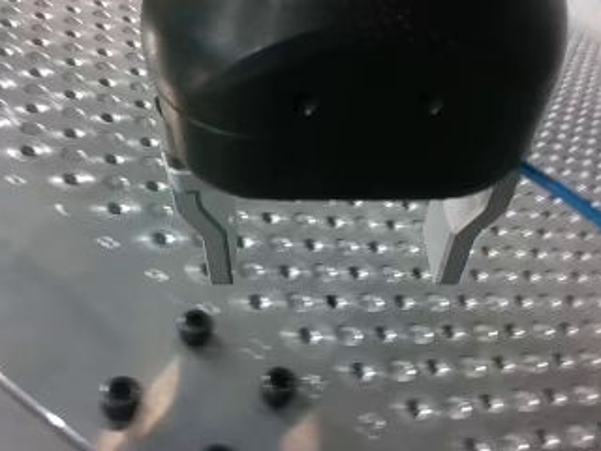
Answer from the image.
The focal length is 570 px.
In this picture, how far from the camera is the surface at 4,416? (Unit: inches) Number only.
5.2
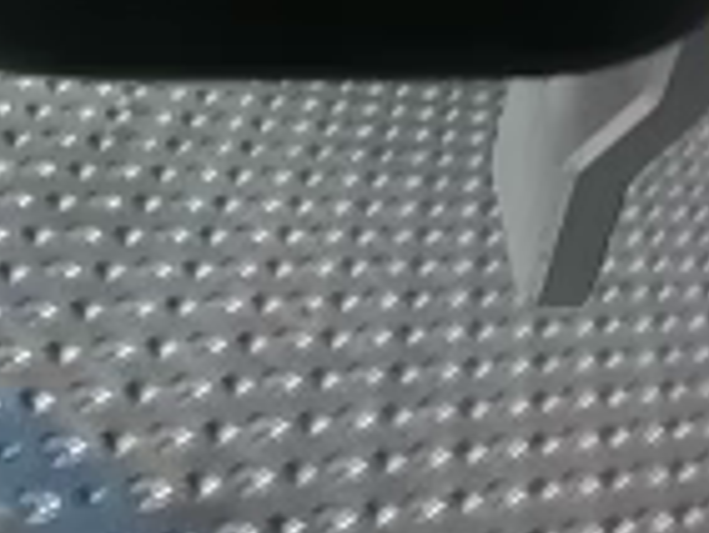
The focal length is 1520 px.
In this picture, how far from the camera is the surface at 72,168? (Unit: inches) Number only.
16.1
